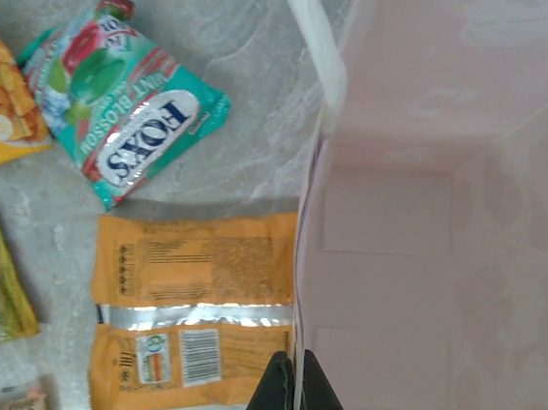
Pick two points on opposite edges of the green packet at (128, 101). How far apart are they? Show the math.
Actual size ≈ 13.0 cm
Opposite edges: (69, 22), (172, 159)
Apparent size = sqrt((172 - 69)^2 + (159 - 22)^2) = 171 px
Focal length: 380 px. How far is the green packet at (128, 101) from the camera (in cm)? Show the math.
Distance from the camera = focal length * actual size / apparent size = 380 * 13.0 / 171 = 28.9 cm
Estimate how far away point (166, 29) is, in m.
0.325
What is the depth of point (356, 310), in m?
0.300
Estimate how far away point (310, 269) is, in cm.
30.2
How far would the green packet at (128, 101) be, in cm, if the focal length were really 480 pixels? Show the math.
Distance from the camera = focal length * actual size / apparent size = 480 * 13.0 / 171 = 36.5 cm
